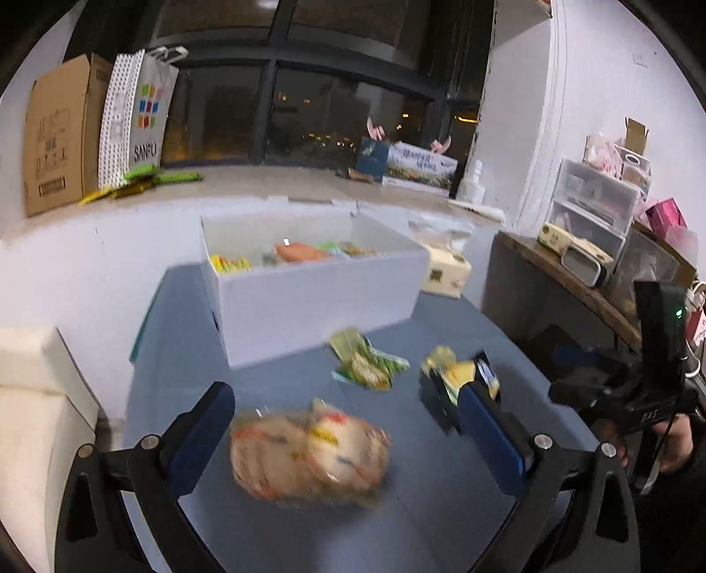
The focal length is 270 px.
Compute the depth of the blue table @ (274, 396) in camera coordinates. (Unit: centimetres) Depth: 26.8 centimetres.
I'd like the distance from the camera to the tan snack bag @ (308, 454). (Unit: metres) 0.201 metres or so.
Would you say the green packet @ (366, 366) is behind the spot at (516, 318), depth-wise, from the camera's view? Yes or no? No.
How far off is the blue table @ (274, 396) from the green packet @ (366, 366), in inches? Roughly 4.1 inches in a straight line.
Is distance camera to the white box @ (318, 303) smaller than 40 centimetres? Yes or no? Yes.
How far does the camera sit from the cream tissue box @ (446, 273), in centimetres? That's 49.1 centimetres.
